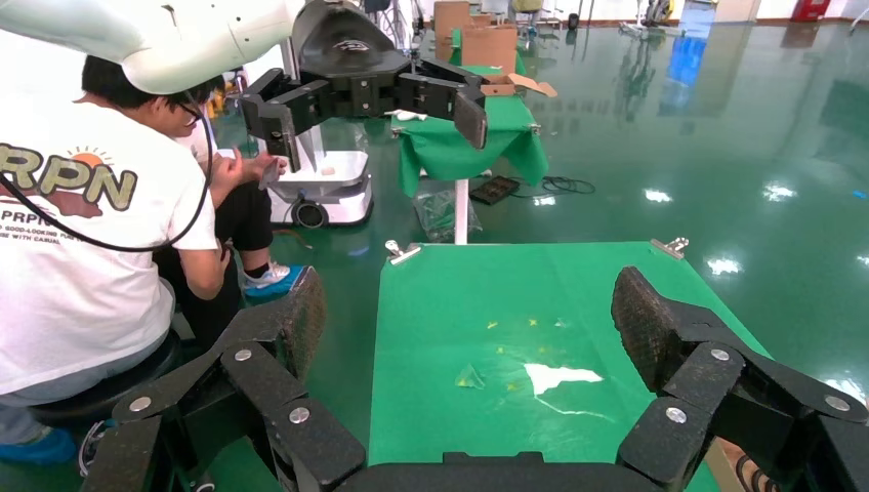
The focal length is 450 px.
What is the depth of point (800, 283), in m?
1.86
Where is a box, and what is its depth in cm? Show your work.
Position in the image: (487, 41)
Endpoints: (461, 49), (515, 49)
Apparent span = 515 - 461 = 54 px
True span ~ 32.3 cm
Depth = focal length * true span / apparent span = 450 * 32.3 / 54 = 269.2 cm
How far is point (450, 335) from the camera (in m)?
0.71
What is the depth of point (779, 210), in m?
2.33
